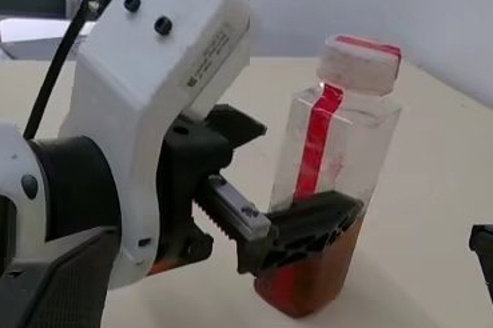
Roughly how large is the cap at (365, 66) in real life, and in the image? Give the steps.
Actual span ~ 3.6 cm
Opposite edges: (321, 56), (397, 74)
Span in the image = sqrt((397 - 321)**2 + (74 - 56)**2) = 78 px
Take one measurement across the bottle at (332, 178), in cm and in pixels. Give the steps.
Actual span ~ 5.1 cm
Opposite edges: (279, 161), (373, 191)
Span in the image = sqrt((373 - 279)**2 + (191 - 161)**2) = 99 px
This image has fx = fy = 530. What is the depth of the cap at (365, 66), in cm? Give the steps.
Depth = focal length * actual span / span in the image = 530 * 3.6 / 78 = 24.5 cm
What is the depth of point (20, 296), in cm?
7.0
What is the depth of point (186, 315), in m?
0.29
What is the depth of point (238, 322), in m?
0.29
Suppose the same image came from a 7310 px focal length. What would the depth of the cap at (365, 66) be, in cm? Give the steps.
Depth = focal length * actual span / span in the image = 7310 * 3.6 / 78 = 337.4 cm
